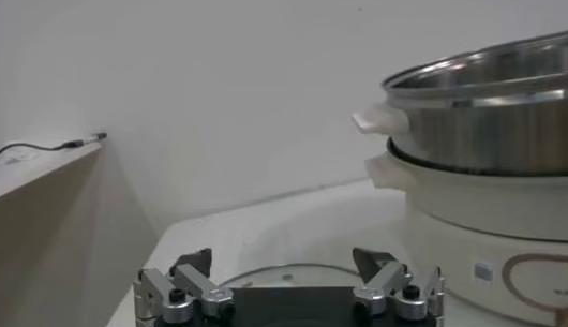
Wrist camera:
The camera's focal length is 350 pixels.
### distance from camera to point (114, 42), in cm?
Estimated at 65.0 cm.

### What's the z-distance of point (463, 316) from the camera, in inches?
I'd estimate 13.3 in.

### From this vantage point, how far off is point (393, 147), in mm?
About 394 mm from the camera.

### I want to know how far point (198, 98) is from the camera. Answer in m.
Depth: 0.684 m.

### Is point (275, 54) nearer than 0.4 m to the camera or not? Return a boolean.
False

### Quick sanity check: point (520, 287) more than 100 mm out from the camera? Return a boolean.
True

